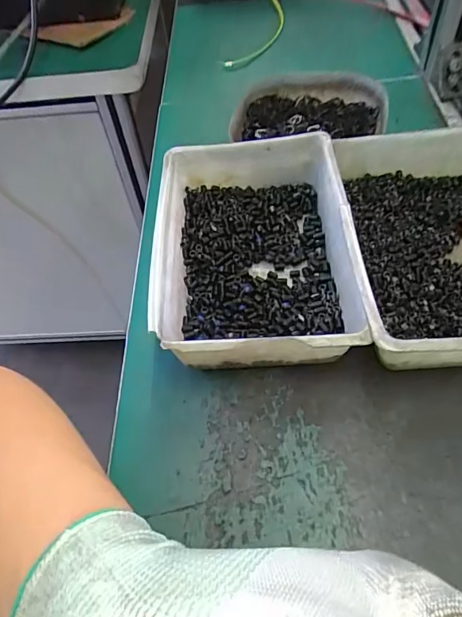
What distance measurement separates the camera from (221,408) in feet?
0.989

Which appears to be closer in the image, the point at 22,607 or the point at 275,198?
the point at 22,607

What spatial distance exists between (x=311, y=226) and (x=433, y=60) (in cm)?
25.6

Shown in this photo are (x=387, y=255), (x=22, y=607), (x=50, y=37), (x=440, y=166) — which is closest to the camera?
(x=22, y=607)

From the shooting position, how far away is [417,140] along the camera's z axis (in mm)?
353

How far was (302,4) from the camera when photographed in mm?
575

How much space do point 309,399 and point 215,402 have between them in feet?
0.208

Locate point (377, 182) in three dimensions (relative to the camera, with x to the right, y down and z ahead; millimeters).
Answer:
(123, -106, 375)

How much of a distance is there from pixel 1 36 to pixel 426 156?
1.879ft

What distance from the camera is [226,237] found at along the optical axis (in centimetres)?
36.1

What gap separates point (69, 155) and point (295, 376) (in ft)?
1.728

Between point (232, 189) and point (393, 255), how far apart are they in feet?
0.514

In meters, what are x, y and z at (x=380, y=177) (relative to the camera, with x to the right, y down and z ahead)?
(0.126, -0.110, 0.375)

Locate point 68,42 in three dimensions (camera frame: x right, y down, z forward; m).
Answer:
(-0.216, -0.352, 0.591)

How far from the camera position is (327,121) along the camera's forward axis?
439 millimetres

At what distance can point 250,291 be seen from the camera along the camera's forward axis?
339 millimetres

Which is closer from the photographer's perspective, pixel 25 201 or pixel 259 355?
pixel 259 355

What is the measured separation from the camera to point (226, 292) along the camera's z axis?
342 mm

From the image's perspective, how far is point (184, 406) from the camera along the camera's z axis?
0.306 m

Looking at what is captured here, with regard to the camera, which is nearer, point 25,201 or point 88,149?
point 88,149

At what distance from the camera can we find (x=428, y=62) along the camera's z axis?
473 mm

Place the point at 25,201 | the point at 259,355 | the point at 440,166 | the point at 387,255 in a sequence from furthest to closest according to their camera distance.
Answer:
the point at 25,201, the point at 440,166, the point at 387,255, the point at 259,355
